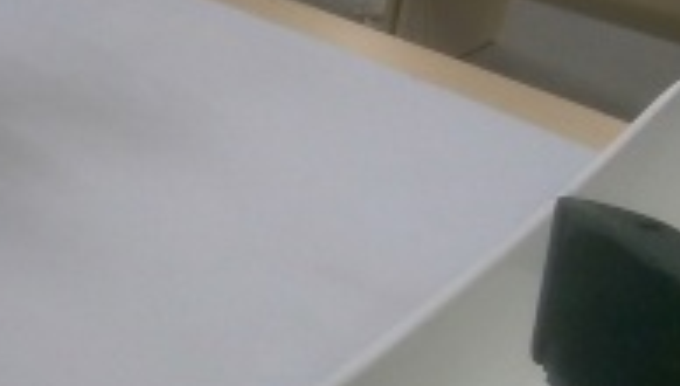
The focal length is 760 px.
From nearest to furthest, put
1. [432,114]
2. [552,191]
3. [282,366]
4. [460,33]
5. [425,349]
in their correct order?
1. [425,349]
2. [282,366]
3. [552,191]
4. [432,114]
5. [460,33]

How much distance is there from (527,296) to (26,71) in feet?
1.087

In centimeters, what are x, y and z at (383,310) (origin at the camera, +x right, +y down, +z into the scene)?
(1.6, 4.6, 30.8)

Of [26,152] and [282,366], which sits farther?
[26,152]

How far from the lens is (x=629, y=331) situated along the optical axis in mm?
92

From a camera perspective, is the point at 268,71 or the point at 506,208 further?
the point at 268,71

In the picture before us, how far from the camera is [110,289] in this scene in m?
0.288

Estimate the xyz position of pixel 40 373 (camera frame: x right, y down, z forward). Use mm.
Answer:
(-102, 62, 246)

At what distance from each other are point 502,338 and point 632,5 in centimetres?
158.7

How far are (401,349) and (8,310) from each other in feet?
0.572

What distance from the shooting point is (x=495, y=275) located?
190 millimetres

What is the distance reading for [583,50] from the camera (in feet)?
7.645

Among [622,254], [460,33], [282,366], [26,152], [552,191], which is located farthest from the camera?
[460,33]

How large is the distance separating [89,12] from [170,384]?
0.351 m

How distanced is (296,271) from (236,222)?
40mm

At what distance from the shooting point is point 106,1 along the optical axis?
0.541 m

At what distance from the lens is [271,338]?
0.283 meters

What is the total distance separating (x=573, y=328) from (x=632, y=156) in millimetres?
161

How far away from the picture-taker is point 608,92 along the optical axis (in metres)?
2.232

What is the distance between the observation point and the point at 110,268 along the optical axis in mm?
299

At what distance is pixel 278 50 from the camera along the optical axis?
0.506m

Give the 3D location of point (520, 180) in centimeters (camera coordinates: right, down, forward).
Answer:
(8.8, -0.6, 41.2)
